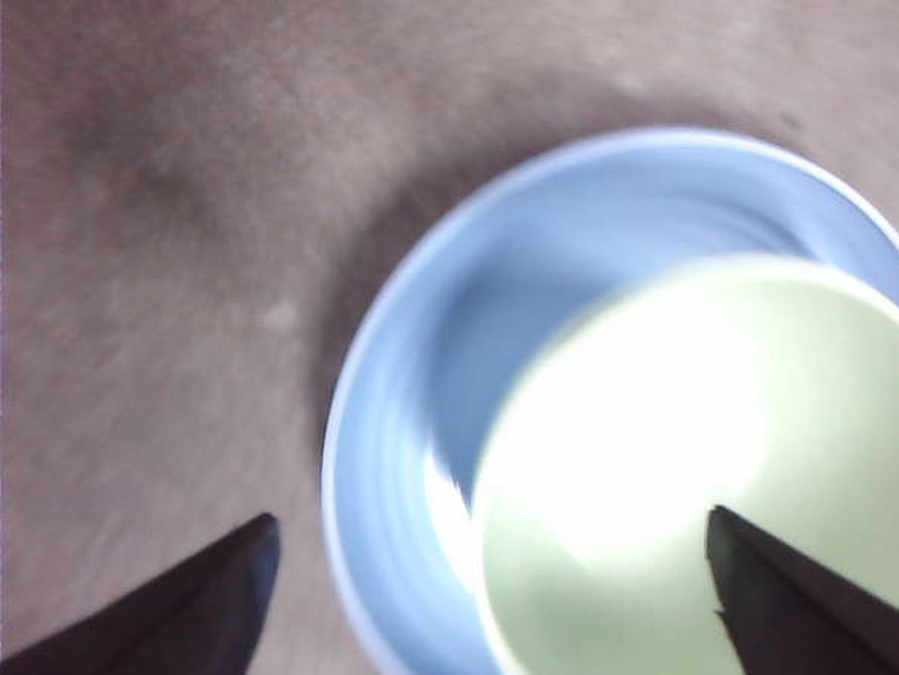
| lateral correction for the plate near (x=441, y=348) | left |
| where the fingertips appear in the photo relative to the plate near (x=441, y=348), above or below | below |
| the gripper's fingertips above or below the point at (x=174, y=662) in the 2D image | above |
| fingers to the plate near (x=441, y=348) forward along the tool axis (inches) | 3.5 |
